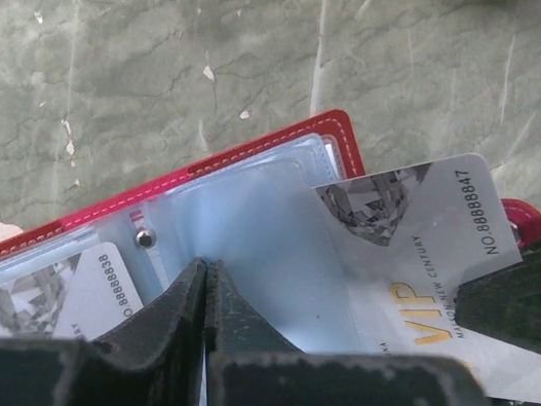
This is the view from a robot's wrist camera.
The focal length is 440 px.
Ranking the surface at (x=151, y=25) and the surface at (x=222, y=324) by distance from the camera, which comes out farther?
the surface at (x=151, y=25)
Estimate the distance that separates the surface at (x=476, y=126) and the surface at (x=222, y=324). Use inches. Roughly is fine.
5 inches
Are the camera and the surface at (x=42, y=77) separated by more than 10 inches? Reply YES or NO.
NO
